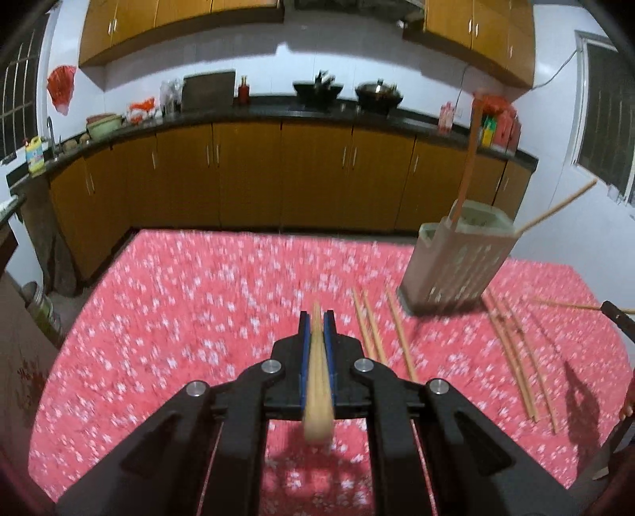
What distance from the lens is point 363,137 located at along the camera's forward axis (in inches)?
46.69

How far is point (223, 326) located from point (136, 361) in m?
0.118

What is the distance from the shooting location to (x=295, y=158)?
124.3 cm

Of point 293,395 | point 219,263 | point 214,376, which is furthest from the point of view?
point 219,263

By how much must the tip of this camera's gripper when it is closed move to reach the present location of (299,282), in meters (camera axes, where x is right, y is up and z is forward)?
(-0.024, 0.003, 0.203)

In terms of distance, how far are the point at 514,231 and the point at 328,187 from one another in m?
1.214

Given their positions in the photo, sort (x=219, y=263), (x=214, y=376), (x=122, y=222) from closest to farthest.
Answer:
1. (x=214, y=376)
2. (x=219, y=263)
3. (x=122, y=222)

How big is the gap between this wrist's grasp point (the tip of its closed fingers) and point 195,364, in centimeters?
17.3

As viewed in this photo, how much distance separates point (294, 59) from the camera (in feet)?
4.218

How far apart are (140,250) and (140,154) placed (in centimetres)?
122.6

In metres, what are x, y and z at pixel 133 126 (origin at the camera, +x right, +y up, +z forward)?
(-1.219, 0.881, 1.099)

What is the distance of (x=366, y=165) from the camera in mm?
1289

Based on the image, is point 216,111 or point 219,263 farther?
point 216,111

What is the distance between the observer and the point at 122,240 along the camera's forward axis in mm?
1307

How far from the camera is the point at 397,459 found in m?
0.041

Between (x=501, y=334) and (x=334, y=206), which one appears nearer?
(x=501, y=334)

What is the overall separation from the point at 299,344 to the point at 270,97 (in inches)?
71.54

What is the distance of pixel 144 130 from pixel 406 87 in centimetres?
182.2

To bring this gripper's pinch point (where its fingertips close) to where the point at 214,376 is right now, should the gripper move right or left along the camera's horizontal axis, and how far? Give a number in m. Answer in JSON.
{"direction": "left", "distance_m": 0.104}

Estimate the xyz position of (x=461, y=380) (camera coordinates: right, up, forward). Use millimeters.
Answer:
(170, -142, 223)

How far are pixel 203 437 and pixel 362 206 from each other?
1494 mm

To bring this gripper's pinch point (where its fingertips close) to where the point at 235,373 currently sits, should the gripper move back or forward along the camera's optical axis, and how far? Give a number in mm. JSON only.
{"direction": "forward", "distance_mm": 88}

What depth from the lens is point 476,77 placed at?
4.273 feet

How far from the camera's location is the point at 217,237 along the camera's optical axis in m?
0.394

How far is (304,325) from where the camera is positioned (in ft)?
0.349

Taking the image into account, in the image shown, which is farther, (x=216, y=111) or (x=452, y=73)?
(x=452, y=73)

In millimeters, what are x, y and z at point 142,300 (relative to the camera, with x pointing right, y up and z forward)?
(-239, -57, 270)
